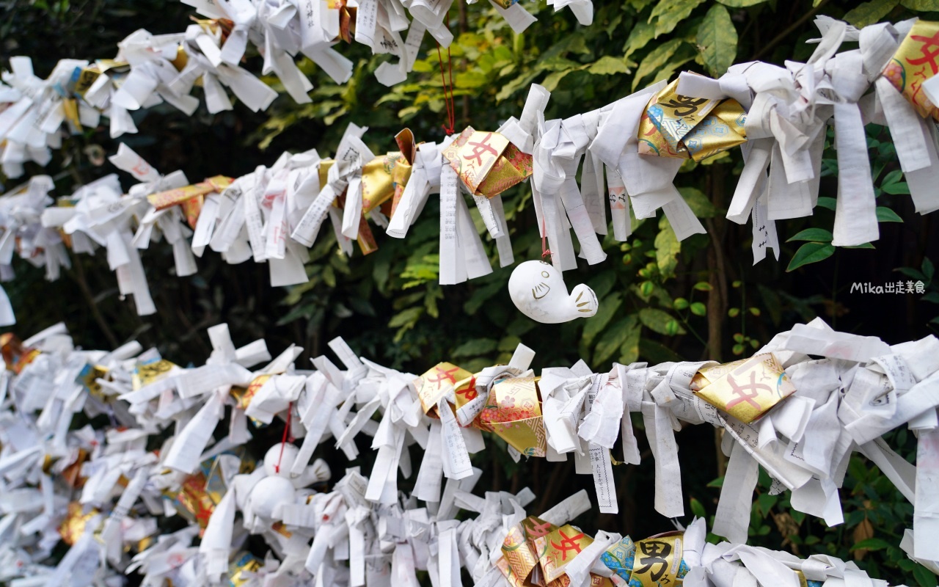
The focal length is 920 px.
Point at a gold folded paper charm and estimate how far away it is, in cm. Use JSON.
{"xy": [689, 126], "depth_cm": 49.9}
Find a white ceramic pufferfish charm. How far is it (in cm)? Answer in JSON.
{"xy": [549, 294], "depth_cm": 53.7}
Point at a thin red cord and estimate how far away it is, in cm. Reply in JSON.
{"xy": [445, 91], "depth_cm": 65.1}
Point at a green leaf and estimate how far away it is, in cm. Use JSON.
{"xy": [667, 250], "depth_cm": 68.5}
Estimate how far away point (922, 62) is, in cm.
44.8
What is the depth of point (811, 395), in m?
0.508
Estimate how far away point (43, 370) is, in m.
0.931
